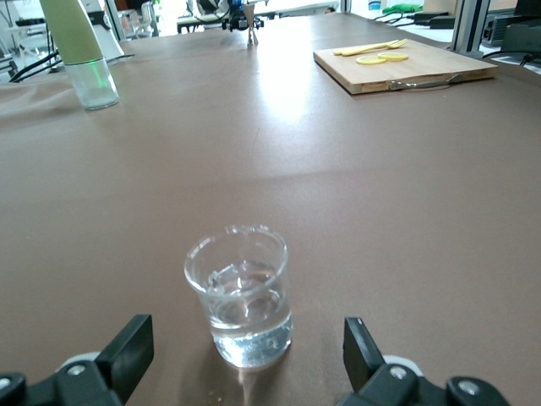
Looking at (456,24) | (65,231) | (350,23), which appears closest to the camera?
(65,231)

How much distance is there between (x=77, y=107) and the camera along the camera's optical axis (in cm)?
65.3

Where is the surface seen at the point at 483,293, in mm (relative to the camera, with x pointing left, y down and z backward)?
(-125, 53, -192)

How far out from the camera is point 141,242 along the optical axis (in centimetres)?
26.7

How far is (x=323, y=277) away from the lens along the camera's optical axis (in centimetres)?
21.6

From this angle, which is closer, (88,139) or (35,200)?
(35,200)

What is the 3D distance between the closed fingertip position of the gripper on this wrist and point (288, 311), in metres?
0.026

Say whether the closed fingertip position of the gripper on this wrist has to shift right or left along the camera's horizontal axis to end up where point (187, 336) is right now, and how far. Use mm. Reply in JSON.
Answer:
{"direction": "left", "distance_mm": 39}

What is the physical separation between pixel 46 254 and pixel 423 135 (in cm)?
39.8

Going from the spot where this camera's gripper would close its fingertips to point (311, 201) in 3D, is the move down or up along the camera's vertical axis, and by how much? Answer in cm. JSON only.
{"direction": "up", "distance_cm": 6.2}

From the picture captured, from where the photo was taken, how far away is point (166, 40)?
1.486 m

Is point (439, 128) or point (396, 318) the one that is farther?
point (439, 128)

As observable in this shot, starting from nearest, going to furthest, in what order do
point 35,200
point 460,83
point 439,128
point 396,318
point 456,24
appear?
point 396,318 < point 35,200 < point 439,128 < point 460,83 < point 456,24

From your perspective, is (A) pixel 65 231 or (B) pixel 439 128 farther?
(B) pixel 439 128

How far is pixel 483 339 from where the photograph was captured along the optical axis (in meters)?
0.169

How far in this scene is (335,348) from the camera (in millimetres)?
174

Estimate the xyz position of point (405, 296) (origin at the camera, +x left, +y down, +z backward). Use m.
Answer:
(-0.080, 0.056, -0.196)

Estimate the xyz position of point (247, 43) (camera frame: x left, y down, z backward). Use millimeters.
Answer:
(87, -554, -1121)

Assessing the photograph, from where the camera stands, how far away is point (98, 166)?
404 millimetres

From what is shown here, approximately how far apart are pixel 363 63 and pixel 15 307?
0.635 metres

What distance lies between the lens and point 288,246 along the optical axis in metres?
0.245

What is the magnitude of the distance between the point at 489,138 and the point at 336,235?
9.42 inches

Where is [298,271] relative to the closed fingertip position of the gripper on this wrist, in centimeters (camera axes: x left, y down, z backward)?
(-2.9, -1.4, -5.9)

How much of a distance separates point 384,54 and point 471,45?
0.197m

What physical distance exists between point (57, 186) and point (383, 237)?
1.161 feet

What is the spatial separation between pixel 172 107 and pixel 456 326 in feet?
1.778

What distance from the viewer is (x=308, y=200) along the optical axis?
29.3 centimetres
